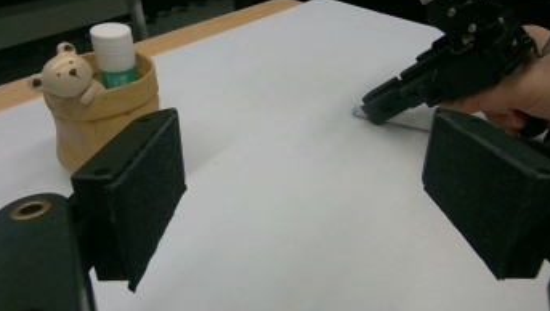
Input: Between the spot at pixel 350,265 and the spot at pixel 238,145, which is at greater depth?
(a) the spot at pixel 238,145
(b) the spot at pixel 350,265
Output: (a) the spot at pixel 238,145
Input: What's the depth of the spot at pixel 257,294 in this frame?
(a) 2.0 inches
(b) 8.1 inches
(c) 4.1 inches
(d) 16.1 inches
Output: (b) 8.1 inches
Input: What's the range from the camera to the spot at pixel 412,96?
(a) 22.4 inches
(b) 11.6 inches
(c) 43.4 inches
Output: (b) 11.6 inches
